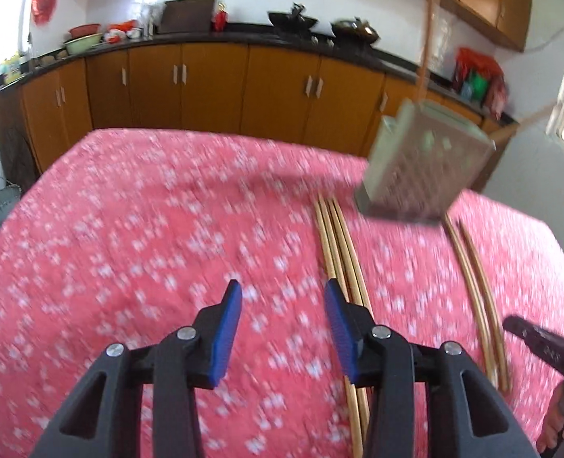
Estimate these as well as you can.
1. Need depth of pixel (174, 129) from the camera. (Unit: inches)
approx. 52.1 inches
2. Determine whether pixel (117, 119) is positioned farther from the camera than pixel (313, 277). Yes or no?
yes
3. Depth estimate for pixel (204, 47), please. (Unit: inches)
approx. 38.7 inches
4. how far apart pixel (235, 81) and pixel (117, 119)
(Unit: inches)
approx. 33.4 inches
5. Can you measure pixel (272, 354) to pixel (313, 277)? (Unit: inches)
approx. 3.0 inches
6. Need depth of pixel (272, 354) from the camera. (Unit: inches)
approx. 5.9 inches
